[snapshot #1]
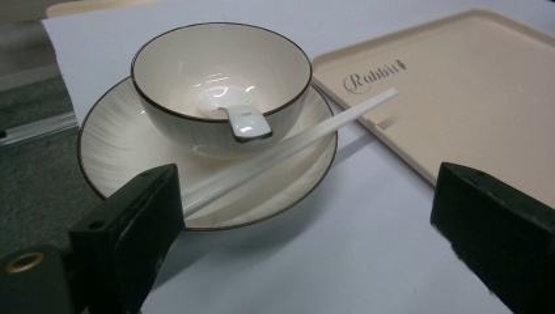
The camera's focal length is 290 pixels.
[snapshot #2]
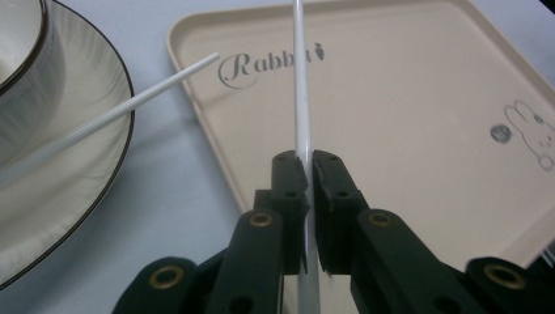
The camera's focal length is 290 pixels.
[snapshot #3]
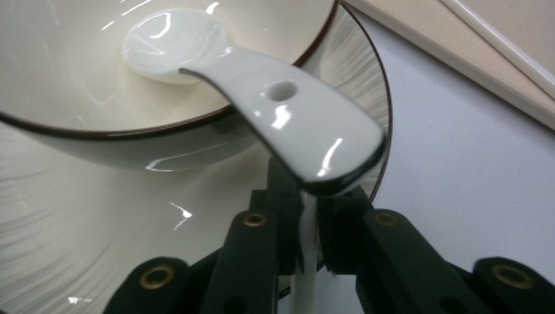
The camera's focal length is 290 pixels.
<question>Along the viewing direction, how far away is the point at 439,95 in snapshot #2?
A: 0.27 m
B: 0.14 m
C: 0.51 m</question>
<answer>A</answer>
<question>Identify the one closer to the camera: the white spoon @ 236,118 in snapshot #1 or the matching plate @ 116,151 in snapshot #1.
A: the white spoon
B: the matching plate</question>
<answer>A</answer>
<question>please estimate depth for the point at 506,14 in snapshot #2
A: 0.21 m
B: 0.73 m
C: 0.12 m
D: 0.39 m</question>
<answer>D</answer>
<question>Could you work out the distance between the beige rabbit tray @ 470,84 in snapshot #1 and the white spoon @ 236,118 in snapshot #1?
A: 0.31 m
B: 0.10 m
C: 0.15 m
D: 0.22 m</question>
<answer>A</answer>
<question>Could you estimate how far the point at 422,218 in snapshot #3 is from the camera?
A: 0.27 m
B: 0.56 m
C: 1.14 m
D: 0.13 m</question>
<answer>D</answer>
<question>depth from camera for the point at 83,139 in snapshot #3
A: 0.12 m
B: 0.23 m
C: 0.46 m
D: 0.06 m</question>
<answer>D</answer>
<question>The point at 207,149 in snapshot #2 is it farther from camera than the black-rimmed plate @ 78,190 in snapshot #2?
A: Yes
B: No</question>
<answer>A</answer>
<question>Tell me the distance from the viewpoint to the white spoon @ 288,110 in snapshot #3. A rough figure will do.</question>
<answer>0.05 m</answer>
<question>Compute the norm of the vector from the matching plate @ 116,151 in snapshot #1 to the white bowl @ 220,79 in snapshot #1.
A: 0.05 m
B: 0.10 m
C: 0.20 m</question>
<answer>B</answer>
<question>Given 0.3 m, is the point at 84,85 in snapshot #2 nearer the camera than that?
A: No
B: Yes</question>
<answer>B</answer>
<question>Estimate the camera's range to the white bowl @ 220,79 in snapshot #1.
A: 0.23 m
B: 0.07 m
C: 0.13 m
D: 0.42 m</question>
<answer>A</answer>
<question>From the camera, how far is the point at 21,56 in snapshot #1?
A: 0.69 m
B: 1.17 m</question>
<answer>B</answer>
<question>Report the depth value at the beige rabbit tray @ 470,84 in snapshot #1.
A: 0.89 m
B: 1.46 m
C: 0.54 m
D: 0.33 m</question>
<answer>D</answer>
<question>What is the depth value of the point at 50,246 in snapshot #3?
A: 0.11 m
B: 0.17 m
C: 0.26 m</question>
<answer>A</answer>
